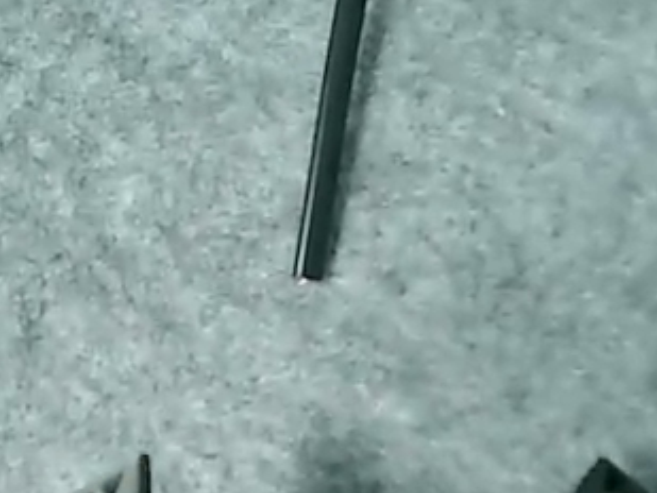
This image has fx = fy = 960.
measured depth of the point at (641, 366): 13.2 cm
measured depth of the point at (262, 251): 14.9 cm
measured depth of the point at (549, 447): 13.2 cm
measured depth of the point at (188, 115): 15.6 cm
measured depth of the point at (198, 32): 15.8 cm
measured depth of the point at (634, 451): 13.0 cm
